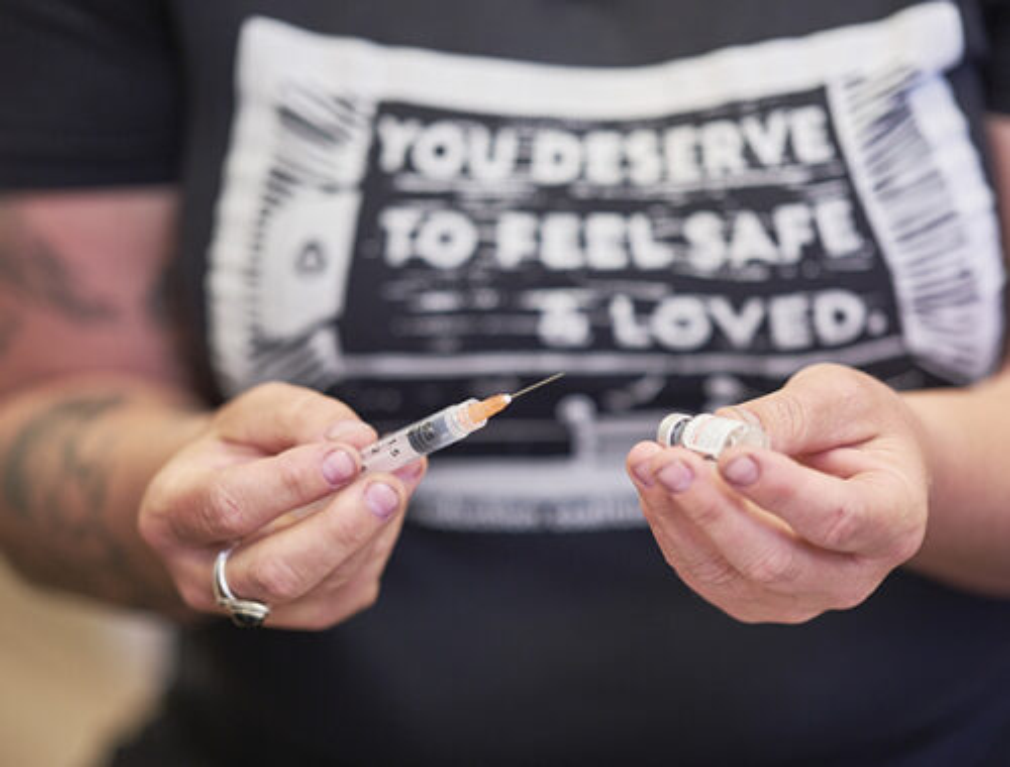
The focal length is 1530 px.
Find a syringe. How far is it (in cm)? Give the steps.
Position in the image: (439, 430)
Edges: (362, 465), (562, 374)
Size in the image = sqrt((562 - 362)^2 + (465 - 374)^2) = 220 px
Real size: about 7.7 cm
Distance from the camera = focal length * real size / size in the image = 1530 * 7.7 / 220 = 53.5 cm
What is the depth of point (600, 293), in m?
0.618
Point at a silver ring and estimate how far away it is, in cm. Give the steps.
Position in the image: (233, 602)
Edges: (215, 562), (255, 626)
Size in the image = sqrt((255 - 215)^2 + (626 - 562)^2) = 75 px
Real size: about 2.7 cm
Distance from the camera = focal length * real size / size in the image = 1530 * 2.7 / 75 = 55.1 cm
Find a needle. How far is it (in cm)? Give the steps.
Position in the image: (503, 400)
Edges: (469, 414), (562, 374)
Size in the image = sqrt((562 - 469)^2 + (414 - 374)^2) = 101 px
Real size: about 3.5 cm
Distance from the camera = focal length * real size / size in the image = 1530 * 3.5 / 101 = 53.0 cm
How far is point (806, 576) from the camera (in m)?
0.495
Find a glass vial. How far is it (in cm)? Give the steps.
Position in the image: (710, 432)
Edges: (657, 430), (768, 441)
Size in the image = sqrt((768 - 657)^2 + (441 - 430)^2) = 112 px
Real size: about 3.7 cm
Distance from the camera = focal length * real size / size in the image = 1530 * 3.7 / 112 = 50.5 cm
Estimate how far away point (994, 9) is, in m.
0.639
